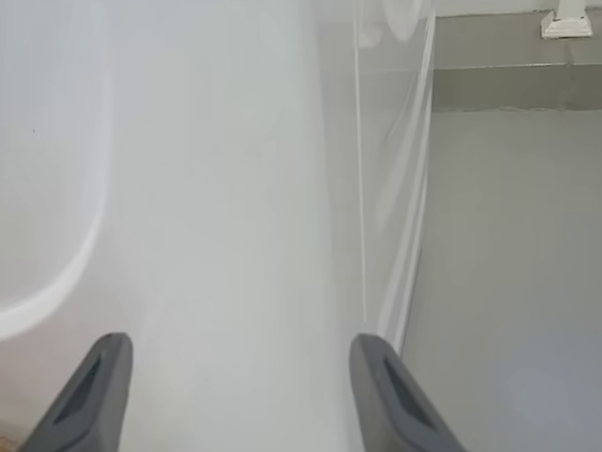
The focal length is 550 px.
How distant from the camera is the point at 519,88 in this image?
2.712ft

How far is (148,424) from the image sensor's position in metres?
0.309

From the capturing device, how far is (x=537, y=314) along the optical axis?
22.30 inches

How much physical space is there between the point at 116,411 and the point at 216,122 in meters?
0.107

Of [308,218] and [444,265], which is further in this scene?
[444,265]

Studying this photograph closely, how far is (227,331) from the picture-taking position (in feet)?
0.772

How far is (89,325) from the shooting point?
0.261 meters

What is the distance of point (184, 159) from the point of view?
183 mm

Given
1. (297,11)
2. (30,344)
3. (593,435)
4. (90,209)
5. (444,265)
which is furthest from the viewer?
(444,265)

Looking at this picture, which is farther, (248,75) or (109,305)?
(109,305)

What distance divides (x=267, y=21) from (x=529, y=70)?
755mm

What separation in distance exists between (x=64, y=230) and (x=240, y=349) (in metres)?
0.100

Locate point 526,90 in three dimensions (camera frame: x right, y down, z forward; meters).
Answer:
(0.311, -0.189, 0.827)

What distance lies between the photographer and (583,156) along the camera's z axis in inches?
30.51

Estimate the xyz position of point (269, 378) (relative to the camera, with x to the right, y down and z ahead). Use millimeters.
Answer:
(-15, 70, 248)

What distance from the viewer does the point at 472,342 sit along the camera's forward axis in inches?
21.37

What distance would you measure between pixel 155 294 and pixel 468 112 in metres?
0.728

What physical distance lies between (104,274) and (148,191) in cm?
5.9

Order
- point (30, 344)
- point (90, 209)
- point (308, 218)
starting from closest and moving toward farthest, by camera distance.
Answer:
1. point (308, 218)
2. point (90, 209)
3. point (30, 344)

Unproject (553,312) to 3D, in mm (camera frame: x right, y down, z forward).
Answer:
(243, 85, 567)

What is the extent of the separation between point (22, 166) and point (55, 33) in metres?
0.073

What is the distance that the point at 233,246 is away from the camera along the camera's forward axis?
0.202 meters

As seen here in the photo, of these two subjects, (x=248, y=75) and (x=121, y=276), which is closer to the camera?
(x=248, y=75)
